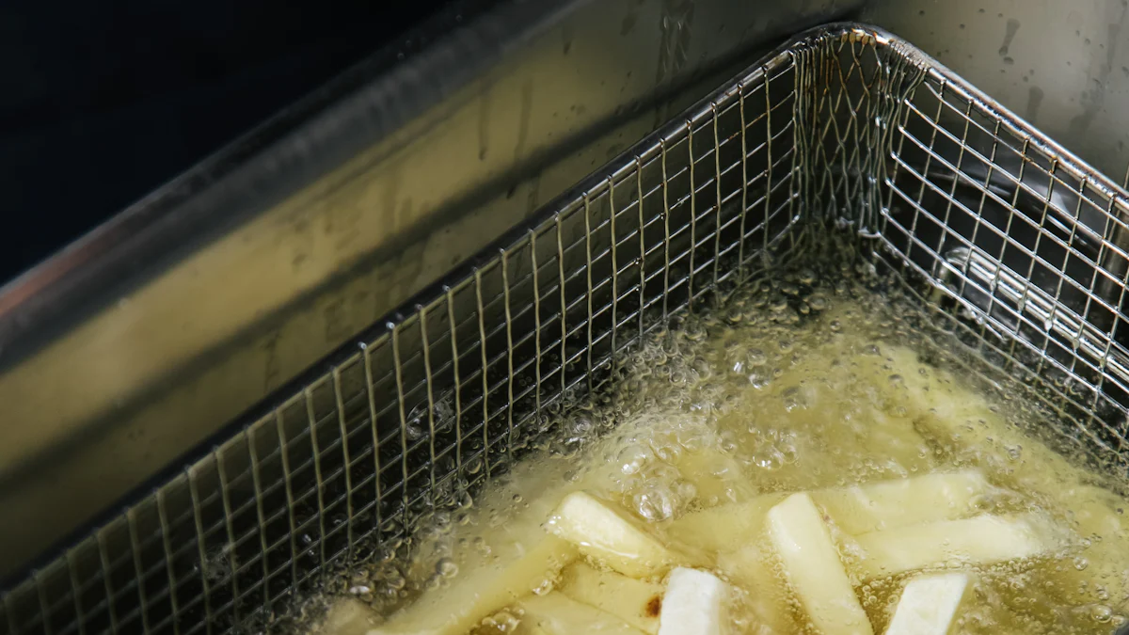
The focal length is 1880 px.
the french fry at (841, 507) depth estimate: 405 mm
